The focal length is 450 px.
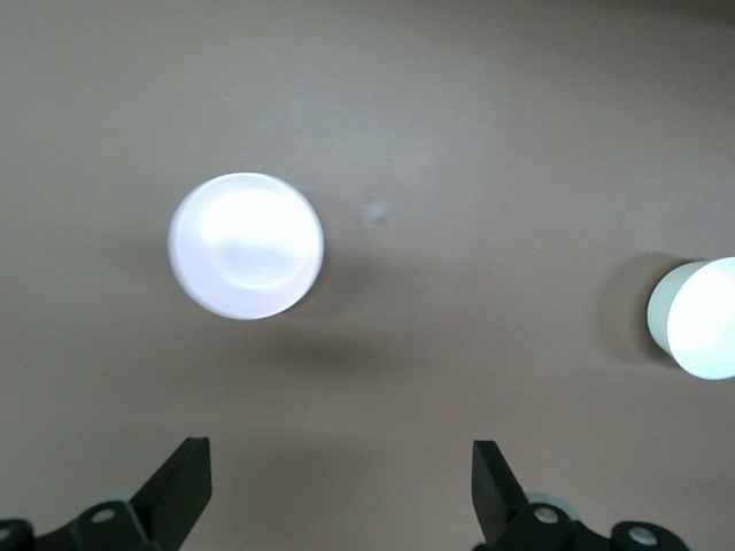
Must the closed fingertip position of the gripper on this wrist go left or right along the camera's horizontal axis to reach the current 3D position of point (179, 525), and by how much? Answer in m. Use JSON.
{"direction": "left", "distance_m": 0.044}

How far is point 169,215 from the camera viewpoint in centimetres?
39.6

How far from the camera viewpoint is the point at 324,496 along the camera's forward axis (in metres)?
0.46

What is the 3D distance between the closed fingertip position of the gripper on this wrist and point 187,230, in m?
0.28

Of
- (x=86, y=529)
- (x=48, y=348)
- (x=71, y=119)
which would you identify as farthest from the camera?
(x=48, y=348)

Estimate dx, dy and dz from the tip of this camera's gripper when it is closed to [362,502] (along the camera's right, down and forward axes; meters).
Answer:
(0.001, 0.170, 0.300)

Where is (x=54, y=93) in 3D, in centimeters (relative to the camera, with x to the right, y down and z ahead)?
(-26.5, -15.6, 36.9)

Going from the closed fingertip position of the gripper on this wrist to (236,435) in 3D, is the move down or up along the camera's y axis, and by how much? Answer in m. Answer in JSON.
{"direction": "down", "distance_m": 0.091}

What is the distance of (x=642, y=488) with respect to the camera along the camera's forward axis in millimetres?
494

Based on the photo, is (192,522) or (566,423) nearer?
(192,522)

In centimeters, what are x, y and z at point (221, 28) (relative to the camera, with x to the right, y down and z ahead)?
(-12.6, -21.3, 37.2)

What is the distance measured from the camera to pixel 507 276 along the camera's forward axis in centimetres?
43.5

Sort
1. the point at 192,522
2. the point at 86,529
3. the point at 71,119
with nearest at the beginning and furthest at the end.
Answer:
the point at 86,529
the point at 192,522
the point at 71,119

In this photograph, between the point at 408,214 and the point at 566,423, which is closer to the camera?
the point at 408,214

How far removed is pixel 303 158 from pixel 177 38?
0.14 metres

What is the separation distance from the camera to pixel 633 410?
1.560 ft

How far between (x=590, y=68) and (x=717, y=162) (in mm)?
161

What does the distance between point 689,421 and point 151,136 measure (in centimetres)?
61.7

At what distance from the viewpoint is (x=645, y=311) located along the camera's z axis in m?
0.46

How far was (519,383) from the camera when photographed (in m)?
0.46

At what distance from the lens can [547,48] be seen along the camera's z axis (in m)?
0.40

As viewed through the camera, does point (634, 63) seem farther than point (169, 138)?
Yes

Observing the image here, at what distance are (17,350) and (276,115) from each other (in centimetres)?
31.9

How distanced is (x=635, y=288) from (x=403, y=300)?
0.24 meters

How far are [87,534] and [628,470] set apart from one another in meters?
0.55

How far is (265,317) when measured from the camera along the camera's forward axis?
0.42 m

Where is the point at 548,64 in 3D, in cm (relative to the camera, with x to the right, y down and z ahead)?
(16.1, -19.7, 40.2)
